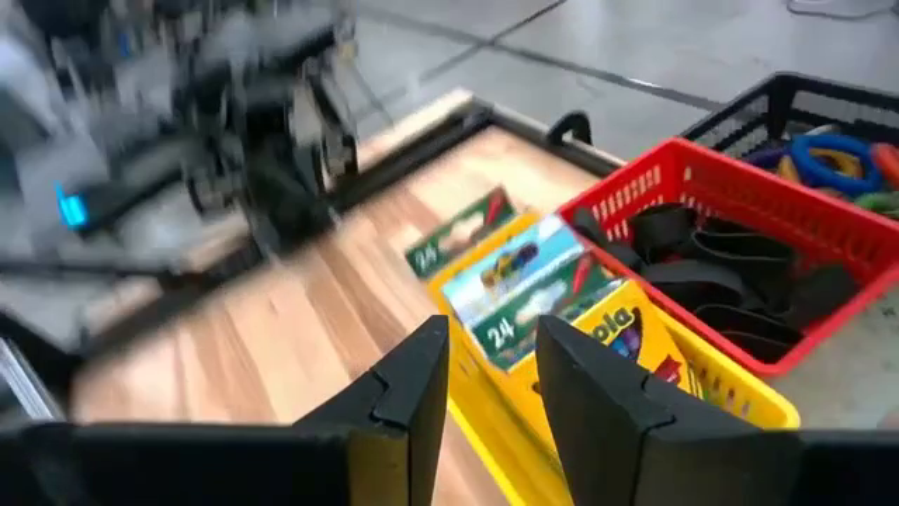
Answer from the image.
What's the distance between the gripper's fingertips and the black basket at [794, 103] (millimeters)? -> That's about 349 millimeters.
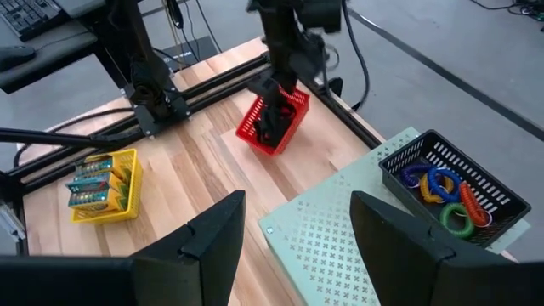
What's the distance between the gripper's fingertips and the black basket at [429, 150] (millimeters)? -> That's about 399 millimeters.
